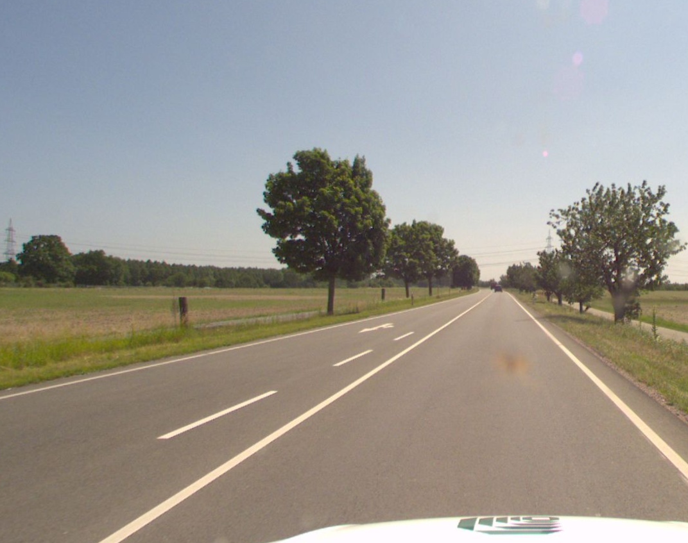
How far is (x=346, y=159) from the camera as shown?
3781 cm

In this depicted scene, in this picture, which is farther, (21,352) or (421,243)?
(421,243)

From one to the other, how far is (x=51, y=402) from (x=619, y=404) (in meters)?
7.78

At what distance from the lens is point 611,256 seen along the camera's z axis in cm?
2529

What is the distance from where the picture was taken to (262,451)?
6267mm

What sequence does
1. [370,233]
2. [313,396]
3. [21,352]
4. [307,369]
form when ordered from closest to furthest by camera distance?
[313,396], [307,369], [21,352], [370,233]

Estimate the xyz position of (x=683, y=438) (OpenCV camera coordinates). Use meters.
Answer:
(3.18, 1.56, 5.28)

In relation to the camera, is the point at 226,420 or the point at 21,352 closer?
the point at 226,420

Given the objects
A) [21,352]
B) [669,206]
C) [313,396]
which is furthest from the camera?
[669,206]

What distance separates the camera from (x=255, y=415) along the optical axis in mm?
7947

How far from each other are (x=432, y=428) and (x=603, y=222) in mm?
27266

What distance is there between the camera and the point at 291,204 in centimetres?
3508

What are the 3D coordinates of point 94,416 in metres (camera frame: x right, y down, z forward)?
(-2.91, 1.77, 8.67)

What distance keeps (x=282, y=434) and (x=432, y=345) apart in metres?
9.72

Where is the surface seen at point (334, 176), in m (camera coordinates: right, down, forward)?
(-0.20, -5.41, 37.22)

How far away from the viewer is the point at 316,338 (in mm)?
19545

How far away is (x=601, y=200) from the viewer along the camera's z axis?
88.2ft

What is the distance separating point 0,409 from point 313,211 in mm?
29325

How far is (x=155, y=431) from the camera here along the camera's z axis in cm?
740

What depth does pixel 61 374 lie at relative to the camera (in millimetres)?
12926

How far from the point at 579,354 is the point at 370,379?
4.99m

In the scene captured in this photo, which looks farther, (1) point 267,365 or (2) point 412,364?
(1) point 267,365

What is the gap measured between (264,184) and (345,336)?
64.0 feet
